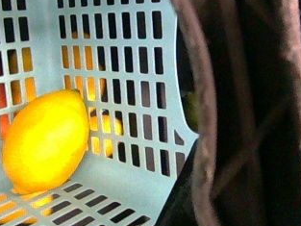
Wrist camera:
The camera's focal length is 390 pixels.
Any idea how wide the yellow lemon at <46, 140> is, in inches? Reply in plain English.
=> I'd put it at 2.9 inches.
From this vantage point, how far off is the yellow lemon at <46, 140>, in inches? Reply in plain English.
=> I'd say 11.9 inches.
